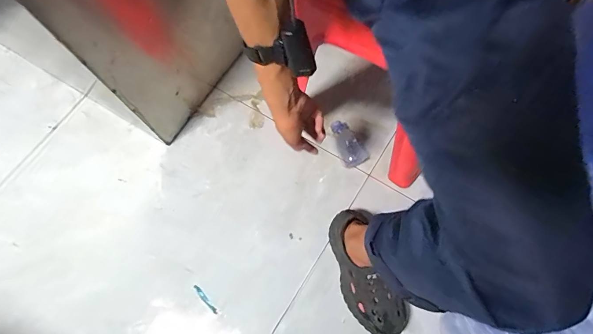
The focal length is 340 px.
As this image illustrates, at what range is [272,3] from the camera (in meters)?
0.412

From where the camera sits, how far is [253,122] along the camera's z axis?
90.6 centimetres

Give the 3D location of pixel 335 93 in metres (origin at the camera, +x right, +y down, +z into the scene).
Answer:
(0.107, -0.201, 0.925)

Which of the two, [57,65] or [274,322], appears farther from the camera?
[57,65]

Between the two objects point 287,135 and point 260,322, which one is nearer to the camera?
point 287,135

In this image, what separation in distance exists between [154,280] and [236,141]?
0.382m

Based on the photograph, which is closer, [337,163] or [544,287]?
[544,287]

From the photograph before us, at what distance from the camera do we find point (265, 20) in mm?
420

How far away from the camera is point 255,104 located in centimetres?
93.5

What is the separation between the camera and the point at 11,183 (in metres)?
0.902

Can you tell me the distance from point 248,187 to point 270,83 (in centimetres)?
41.7

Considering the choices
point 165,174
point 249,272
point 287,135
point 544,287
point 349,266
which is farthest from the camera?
point 165,174

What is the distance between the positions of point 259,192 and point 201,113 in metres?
0.282

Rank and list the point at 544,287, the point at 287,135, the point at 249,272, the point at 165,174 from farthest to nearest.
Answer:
the point at 165,174 → the point at 249,272 → the point at 287,135 → the point at 544,287

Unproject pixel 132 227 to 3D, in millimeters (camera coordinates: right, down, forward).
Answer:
(-400, 147, 838)

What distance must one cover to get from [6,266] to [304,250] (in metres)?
0.720

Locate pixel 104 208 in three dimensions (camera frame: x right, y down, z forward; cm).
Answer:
(-48.3, 10.3, 86.3)

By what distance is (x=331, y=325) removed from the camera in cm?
74.7

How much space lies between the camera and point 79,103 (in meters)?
0.969

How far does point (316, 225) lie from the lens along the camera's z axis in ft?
2.664

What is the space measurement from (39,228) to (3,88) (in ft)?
1.475

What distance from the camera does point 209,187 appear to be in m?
0.863

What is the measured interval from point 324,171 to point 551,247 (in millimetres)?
605
